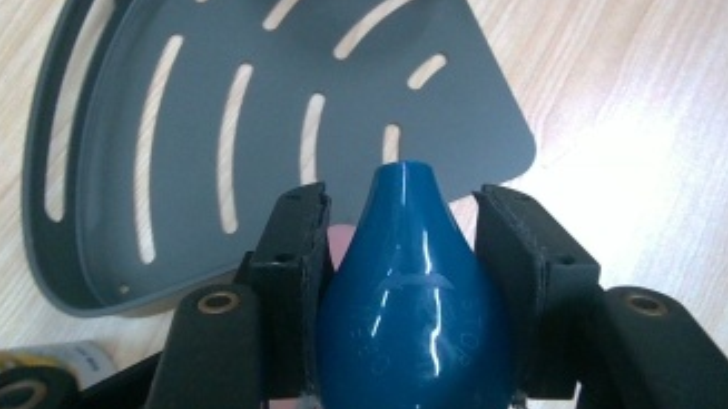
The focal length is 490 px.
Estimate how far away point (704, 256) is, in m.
0.23
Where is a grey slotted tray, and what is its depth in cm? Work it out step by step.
Pixel: (457, 116)
Edges: (27, 154), (473, 19)
Apparent size = √((473 − 27)² + (154 − 19)²) = 466 px
True size ≈ 21.6 cm
Distance = focal length × true size / apparent size = 490 × 21.6 / 466 = 22.7 cm
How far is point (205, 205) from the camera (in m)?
0.23
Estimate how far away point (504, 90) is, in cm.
24.2
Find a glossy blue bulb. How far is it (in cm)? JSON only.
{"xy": [412, 336], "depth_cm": 8.1}
